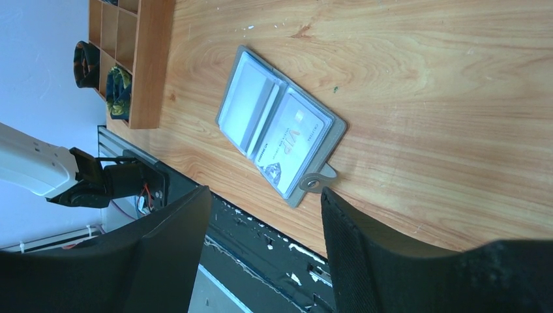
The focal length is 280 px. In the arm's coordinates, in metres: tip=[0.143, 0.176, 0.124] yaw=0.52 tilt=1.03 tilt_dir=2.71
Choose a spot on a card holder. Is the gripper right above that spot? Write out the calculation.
Card holder: at (275, 122)
Going straight down, the gripper lands at: (363, 170)
Offset right in the picture ~ -0.089 m
Offset up in the picture ~ 0.040 m
Picture right, in the arm's axes = (cos(yaw), sin(yaw)) = (cos(0.52), sin(0.52)) = (0.868, 0.497)
Picture up, in the arm's axes = (-sin(yaw), cos(yaw)) = (-0.497, 0.868)
Move = offset right * picture right + offset up * picture up = -0.089 * (0.868, 0.497) + 0.040 * (-0.497, 0.868) = (-0.097, -0.010) m
Target = tip + move = (0.143, 0.176) + (-0.097, -0.010) = (0.046, 0.166) m
Length of the move = sqrt((-0.097)**2 + (-0.010)**2) = 0.098 m
Lined up (within 0.02 m)? 0.098 >= 0.02, so no
